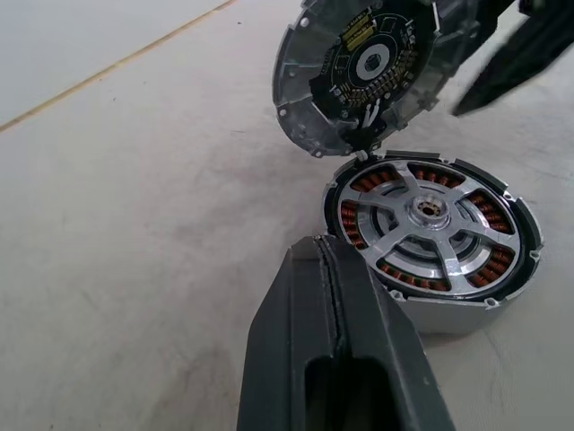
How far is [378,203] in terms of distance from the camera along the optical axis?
16.1 cm

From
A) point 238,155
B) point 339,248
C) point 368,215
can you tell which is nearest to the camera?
point 339,248

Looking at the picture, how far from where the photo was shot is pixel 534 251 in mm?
141

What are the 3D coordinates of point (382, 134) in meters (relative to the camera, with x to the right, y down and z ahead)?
(0.048, -0.042, 0.179)

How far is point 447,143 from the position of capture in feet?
0.763

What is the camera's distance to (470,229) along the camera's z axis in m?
0.149

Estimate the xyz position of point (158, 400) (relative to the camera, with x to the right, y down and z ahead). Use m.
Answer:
(-0.047, 0.067, 0.127)

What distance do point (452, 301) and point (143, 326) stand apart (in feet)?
0.401

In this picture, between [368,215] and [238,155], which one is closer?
[368,215]

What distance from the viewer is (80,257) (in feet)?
0.554

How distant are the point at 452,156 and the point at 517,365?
130mm

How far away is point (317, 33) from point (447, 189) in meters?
0.094

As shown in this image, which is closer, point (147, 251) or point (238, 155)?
point (147, 251)

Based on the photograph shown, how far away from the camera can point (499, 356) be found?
0.455 feet

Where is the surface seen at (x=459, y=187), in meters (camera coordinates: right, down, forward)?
(0.082, -0.014, 0.169)

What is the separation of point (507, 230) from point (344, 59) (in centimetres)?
10.1

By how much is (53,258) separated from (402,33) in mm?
188

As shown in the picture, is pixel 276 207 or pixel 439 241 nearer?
pixel 439 241

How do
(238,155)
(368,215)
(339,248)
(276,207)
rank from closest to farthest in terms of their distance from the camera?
(339,248)
(368,215)
(276,207)
(238,155)

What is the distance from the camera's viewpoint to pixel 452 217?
15.4 cm

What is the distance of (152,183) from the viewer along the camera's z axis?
20.4 centimetres

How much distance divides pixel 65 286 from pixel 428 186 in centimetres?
17.5

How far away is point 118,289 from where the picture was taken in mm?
157
